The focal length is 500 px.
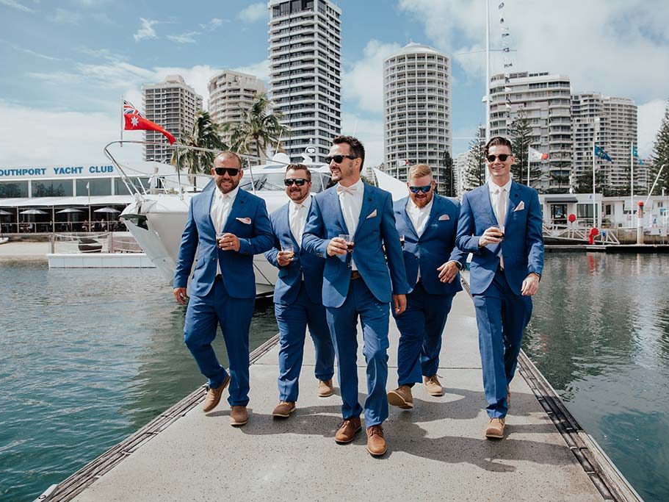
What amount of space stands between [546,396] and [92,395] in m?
5.16

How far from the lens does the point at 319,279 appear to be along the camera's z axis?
3.85m

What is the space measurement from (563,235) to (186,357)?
1493 inches

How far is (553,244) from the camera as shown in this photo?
125 feet

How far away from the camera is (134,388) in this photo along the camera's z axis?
644cm

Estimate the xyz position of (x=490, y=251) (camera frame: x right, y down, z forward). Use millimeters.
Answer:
(1102, 0, 3488)

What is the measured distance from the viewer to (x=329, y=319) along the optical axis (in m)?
3.30

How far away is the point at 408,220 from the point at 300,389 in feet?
5.87

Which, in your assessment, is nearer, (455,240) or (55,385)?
(455,240)

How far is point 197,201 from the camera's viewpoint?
3829 millimetres

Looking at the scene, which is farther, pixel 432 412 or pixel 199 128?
pixel 199 128

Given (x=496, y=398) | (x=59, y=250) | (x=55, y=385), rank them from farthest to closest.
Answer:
(x=59, y=250)
(x=55, y=385)
(x=496, y=398)

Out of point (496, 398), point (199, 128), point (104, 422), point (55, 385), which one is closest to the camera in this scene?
point (496, 398)

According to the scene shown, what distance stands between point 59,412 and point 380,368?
13.7 feet

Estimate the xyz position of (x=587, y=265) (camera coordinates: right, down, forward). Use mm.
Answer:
(12300, 714, 24003)

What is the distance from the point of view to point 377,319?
3.21 metres

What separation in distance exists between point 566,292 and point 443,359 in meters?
11.0

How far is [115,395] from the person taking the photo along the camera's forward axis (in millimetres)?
6141

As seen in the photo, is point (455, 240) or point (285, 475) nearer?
point (285, 475)

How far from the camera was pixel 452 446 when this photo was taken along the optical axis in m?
3.13

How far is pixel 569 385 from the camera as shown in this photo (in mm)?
6076

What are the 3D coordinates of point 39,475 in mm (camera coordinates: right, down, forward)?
(-2323, 1769, 3988)

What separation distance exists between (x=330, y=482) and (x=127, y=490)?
1.08 m
